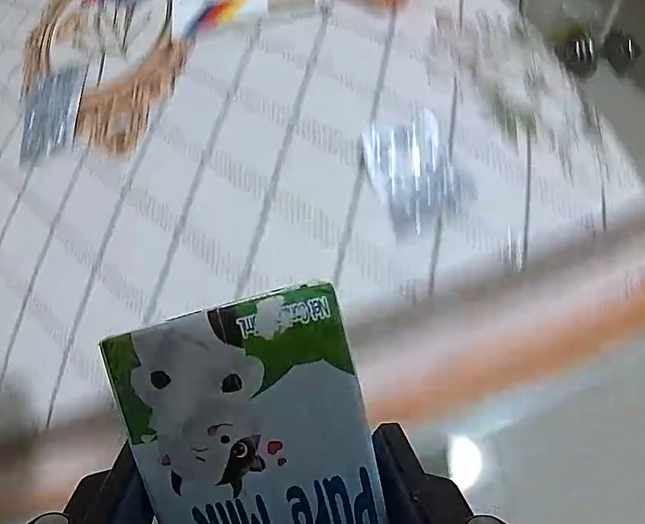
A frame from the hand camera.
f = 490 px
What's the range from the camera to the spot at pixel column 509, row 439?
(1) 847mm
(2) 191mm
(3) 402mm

1

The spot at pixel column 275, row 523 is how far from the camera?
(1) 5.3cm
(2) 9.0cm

2

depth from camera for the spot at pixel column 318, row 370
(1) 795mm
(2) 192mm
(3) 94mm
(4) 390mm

3

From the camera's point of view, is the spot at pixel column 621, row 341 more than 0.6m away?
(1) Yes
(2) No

2

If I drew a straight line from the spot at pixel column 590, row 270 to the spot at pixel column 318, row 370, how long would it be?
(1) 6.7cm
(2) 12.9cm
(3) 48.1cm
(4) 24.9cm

4

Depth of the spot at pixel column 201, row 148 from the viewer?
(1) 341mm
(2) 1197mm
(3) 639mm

1

